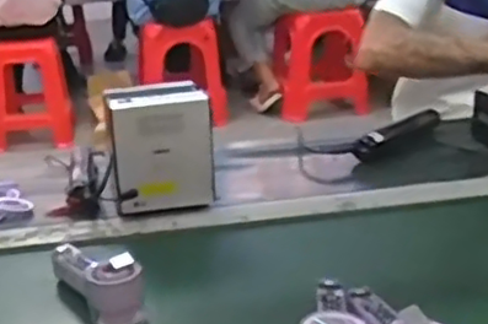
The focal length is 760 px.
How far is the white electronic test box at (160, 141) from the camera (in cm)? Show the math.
Edges: (156, 84), (170, 211)
Actual span: about 16.6 cm
Apparent span = sqrt((170 - 156)^2 + (211 - 84)^2) = 128 px
Distance = focal length * actual span / apparent span = 760 * 16.6 / 128 = 98.6 cm
